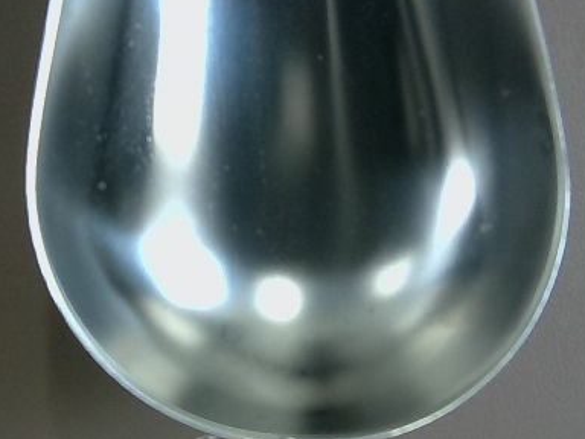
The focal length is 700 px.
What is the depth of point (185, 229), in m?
0.134
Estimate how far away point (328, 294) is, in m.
0.136
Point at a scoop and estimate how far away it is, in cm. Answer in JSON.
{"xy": [299, 180], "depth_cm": 13.8}
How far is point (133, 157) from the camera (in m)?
0.133
